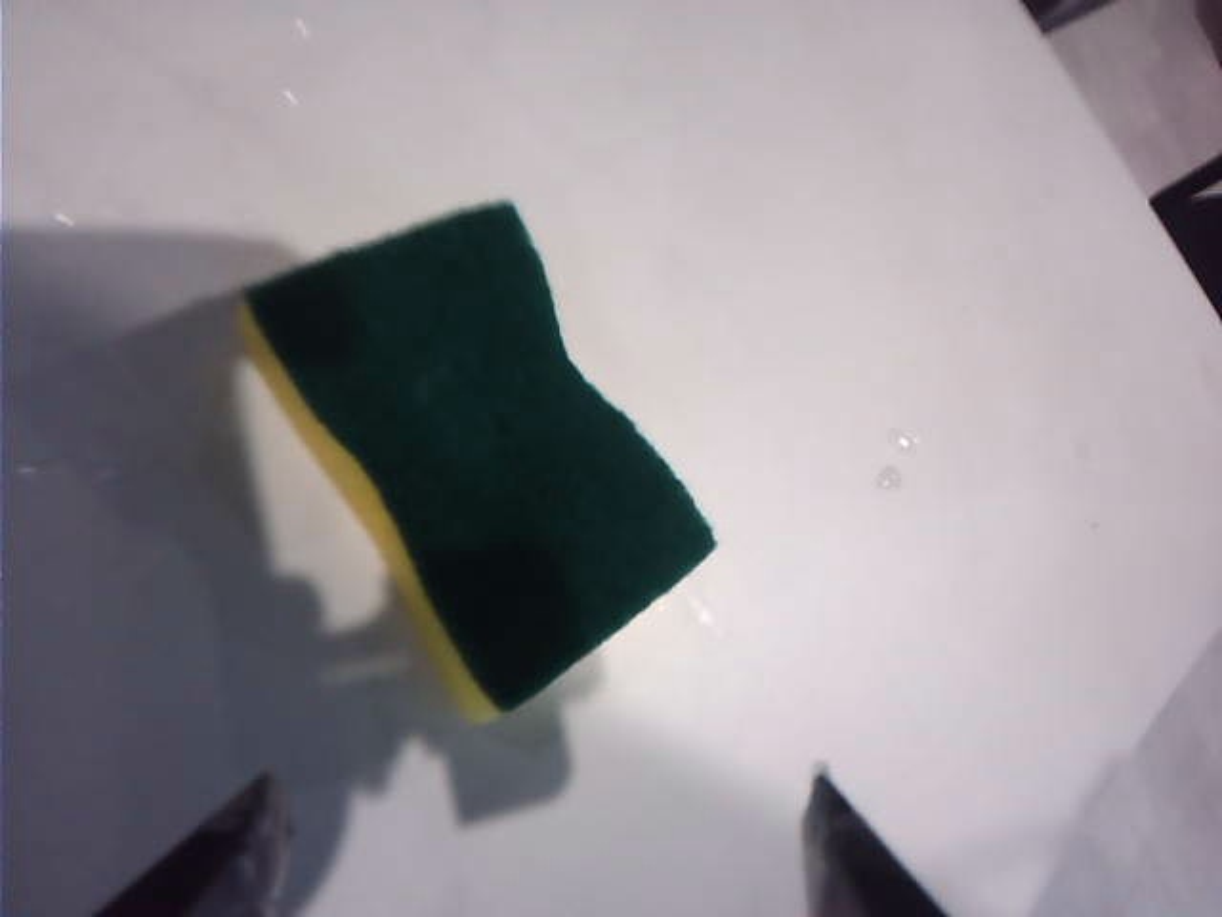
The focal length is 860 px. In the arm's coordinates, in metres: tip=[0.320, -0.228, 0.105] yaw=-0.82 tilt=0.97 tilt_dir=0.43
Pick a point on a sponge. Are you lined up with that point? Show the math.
Sponge: pixel (487, 447)
Spot straight below the gripper: (368, 809)
Error right in the picture ≈ 0.012 m
Error up in the picture ≈ 0.075 m
Picture right, in the arm's axes = (cos(yaw), sin(yaw)) = (cos(-0.82), sin(-0.82)) = (0.682, -0.731)
Picture up, in the arm's axes = (-sin(yaw), cos(yaw)) = (0.731, 0.682)
Move = error right · picture right + error up · picture up = 0.012 · (0.682, -0.731) + 0.075 · (0.731, 0.682) = (0.063, 0.042) m
Goal = tip + move = (0.320, -0.228) + (0.063, 0.042) = (0.383, -0.186) m
Length of the move = √(0.063² + 0.042²) = 0.076 m
Lined up (within 0.02 m)? 0.076 ≥ 0.02, so no
